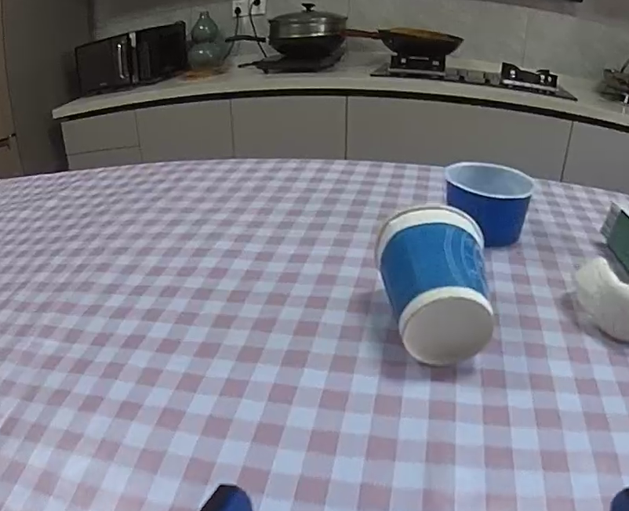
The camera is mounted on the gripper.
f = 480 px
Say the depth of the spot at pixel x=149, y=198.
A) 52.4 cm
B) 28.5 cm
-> A
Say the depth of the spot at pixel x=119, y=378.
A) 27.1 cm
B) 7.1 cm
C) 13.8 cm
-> A
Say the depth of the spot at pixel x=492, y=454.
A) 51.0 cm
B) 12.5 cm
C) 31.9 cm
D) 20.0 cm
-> D
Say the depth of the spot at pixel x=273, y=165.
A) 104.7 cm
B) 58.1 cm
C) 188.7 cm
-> B
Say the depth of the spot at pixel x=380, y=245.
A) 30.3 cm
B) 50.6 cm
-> A
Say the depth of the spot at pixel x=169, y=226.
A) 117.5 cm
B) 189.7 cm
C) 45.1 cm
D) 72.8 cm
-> C
